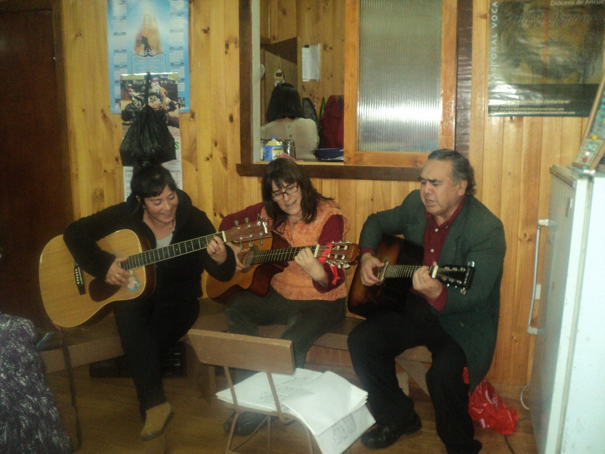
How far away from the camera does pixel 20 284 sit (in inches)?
126

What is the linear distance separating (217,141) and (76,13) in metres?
1.08

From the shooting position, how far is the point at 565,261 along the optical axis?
160 cm

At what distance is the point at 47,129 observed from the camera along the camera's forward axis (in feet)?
9.89

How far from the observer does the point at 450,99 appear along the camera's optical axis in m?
2.29

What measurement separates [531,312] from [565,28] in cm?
116

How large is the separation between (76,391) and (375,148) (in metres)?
1.90

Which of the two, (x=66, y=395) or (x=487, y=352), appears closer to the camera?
(x=487, y=352)

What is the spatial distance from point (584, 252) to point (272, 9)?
344 centimetres

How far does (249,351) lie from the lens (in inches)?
59.6

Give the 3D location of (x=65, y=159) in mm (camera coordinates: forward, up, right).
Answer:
(2965, 383, -1350)

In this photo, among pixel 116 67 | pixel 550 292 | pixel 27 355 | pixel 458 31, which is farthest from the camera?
pixel 116 67

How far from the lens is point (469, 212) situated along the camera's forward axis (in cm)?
203

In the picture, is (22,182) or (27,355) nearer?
(27,355)

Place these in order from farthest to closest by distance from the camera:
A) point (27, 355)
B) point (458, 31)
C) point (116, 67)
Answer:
1. point (116, 67)
2. point (458, 31)
3. point (27, 355)

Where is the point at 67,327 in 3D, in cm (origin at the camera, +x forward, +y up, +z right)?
(240, -47, -109)

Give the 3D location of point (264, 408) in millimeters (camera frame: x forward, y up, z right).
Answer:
(1605, -561, -119)

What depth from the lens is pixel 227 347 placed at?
1559mm

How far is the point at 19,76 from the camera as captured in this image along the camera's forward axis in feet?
9.91

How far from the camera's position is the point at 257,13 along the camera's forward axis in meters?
2.65

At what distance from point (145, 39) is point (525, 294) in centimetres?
229

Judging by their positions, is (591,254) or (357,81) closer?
(591,254)

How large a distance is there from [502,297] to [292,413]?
1281 mm
